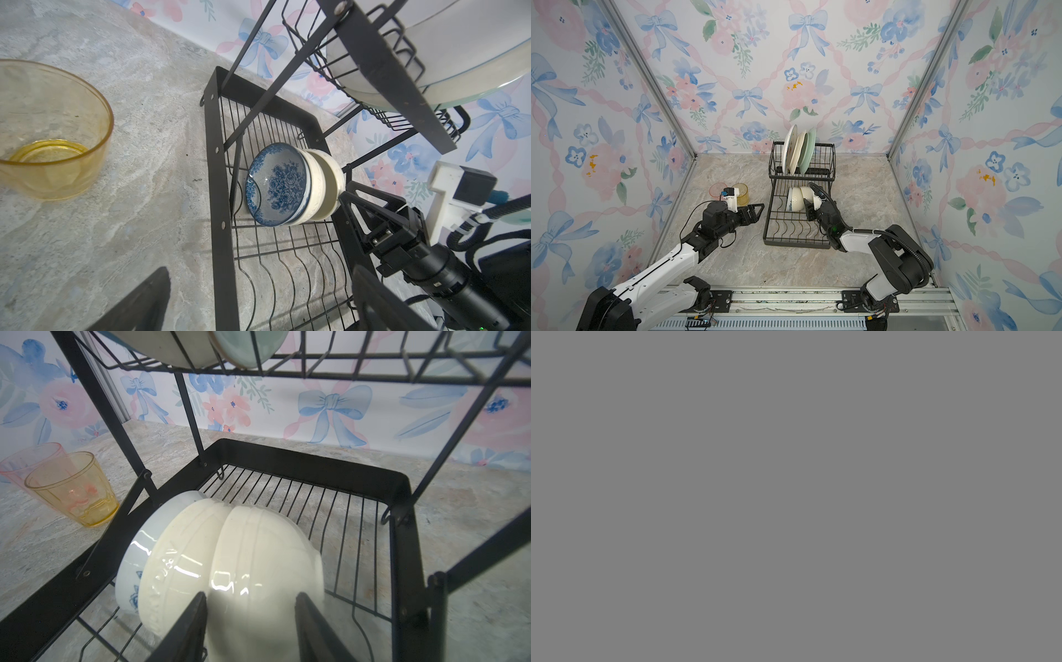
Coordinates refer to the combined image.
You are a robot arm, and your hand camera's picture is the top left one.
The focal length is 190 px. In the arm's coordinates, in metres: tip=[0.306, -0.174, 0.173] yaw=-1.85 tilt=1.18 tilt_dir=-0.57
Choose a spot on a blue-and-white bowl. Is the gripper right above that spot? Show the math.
Blue-and-white bowl: at (277, 183)
Where the gripper would land: (174, 297)
Error right in the image ≈ 0.116 m
Error up in the image ≈ 0.151 m
Image right, in the arm's axes = (cos(yaw), sin(yaw)) = (cos(-1.85), sin(-1.85)) = (-0.276, -0.961)
Image up, in the arm's axes = (-sin(yaw), cos(yaw)) = (0.961, -0.276)
Move = error right · image right + error up · image up = 0.116 · (-0.276, -0.961) + 0.151 · (0.961, -0.276) = (0.113, -0.153) m
Target = tip + move = (0.306, -0.174) + (0.113, -0.153) = (0.419, -0.327) m
Distance to move = √(0.113² + (-0.153)²) = 0.190 m
Lined up (within 0.02 m)? 0.190 ≥ 0.02, so no
